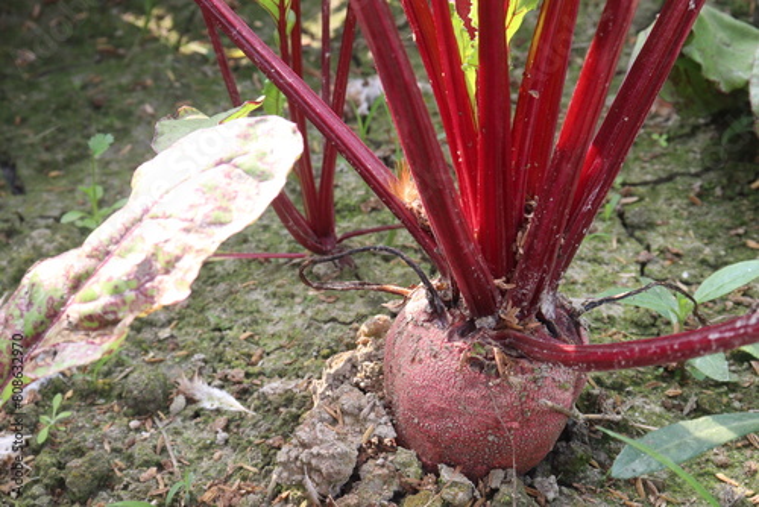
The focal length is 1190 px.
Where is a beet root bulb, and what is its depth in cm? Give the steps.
Location: (474, 396)
Opposite edges: (384, 369), (565, 424)
Apparent span = √((565 - 384)² + (424 - 369)²) = 189 px
Real span ≈ 7.3 cm
Depth = focal length · real span / apparent span = 1190 · 7.3 / 189 = 46.0 cm
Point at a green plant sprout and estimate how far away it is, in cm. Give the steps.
Location: (93, 188)
Opposite edges: (87, 228), (102, 134)
Apparent span = √((102 - 87)² + (228 - 134)²) = 95 px
Real span ≈ 5.0 cm
Depth = focal length · real span / apparent span = 1190 · 5.0 / 95 = 62.6 cm
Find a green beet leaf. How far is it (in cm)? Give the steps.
Location: (195, 123)
Opposite edges: (154, 135), (261, 102)
Apparent span = √((261 - 154)² + (135 - 102)²) = 112 px
Real span ≈ 4.6 cm
Depth = focal length · real span / apparent span = 1190 · 4.6 / 112 = 48.9 cm
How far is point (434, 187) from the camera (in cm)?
42.3
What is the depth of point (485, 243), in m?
0.460
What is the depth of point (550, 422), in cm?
46.0
